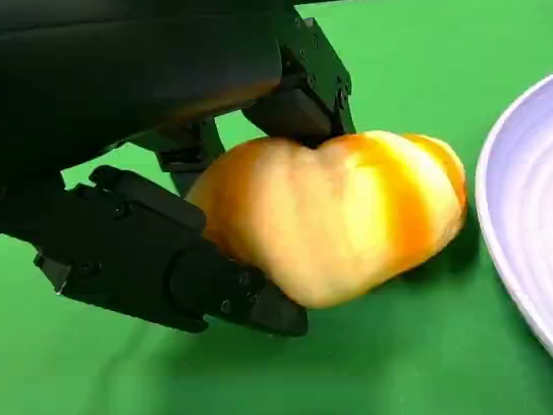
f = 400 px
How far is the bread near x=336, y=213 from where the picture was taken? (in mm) 114 mm
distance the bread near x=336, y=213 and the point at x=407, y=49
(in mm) 194 mm
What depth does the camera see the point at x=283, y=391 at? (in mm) 125 mm
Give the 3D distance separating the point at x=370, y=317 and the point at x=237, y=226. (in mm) 57 mm
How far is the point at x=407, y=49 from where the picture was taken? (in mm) 260 mm
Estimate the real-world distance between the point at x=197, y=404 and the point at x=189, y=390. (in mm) 6 mm
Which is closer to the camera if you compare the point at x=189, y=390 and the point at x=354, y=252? the point at x=354, y=252
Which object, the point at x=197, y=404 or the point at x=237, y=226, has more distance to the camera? the point at x=197, y=404
